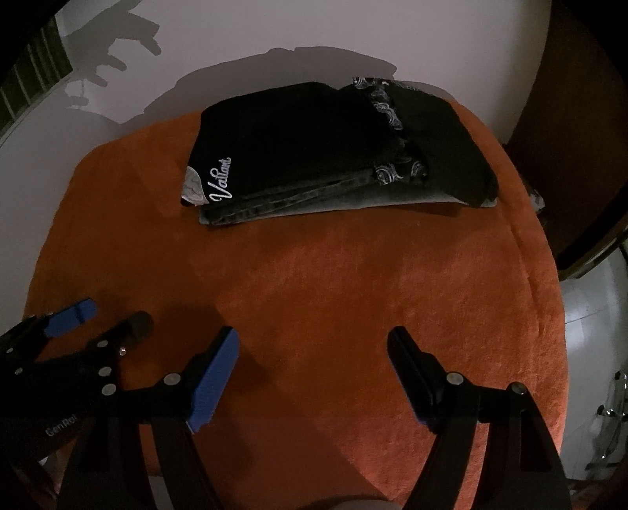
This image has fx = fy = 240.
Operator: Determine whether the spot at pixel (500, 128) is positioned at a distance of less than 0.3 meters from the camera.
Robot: no
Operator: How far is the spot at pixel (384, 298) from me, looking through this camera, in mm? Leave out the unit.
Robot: 327
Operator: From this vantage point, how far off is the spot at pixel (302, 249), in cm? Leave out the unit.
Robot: 36.8
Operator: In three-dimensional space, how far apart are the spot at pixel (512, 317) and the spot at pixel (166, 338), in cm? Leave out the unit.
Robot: 56.0
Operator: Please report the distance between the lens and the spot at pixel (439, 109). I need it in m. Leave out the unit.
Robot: 0.402
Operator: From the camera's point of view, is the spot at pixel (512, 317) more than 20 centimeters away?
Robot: yes
